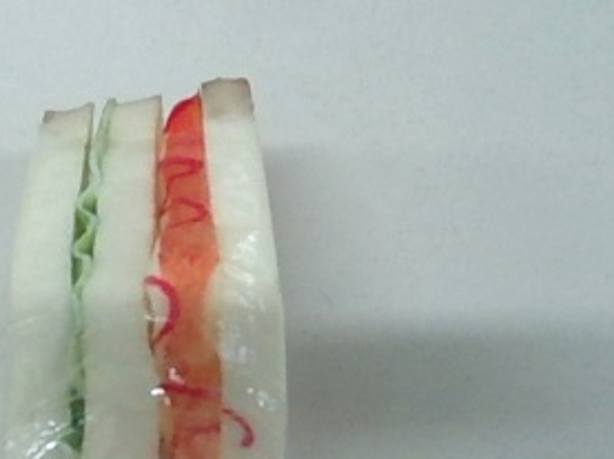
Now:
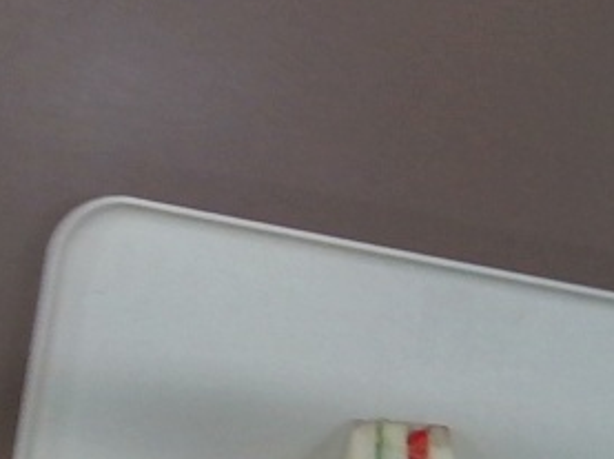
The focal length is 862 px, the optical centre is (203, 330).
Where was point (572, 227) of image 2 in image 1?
out of view
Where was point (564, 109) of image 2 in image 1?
out of view
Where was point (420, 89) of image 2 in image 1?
out of view
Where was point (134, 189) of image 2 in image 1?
out of view
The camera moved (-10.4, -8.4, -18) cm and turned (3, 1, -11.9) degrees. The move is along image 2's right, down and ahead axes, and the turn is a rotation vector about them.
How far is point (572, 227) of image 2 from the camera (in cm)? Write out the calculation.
Same point in image 1: out of view, so can't triangulate
Depth by eye ≈ 41.7 cm
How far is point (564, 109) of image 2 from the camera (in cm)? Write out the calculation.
Same point in image 1: out of view, so can't triangulate
Depth by eye ≈ 41.0 cm
